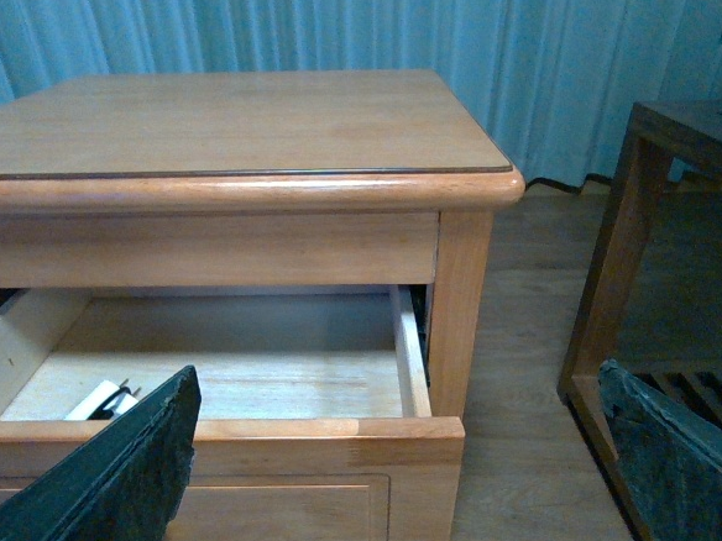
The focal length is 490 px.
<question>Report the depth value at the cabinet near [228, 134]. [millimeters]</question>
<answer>416 mm</answer>
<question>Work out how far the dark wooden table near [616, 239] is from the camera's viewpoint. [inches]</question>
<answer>28.1 in</answer>
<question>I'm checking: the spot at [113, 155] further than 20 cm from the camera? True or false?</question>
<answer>true</answer>
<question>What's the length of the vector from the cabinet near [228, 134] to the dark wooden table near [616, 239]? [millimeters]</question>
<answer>571 mm</answer>
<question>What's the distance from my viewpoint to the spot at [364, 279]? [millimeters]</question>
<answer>379 mm</answer>
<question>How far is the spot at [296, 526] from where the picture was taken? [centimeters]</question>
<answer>29.0 cm</answer>
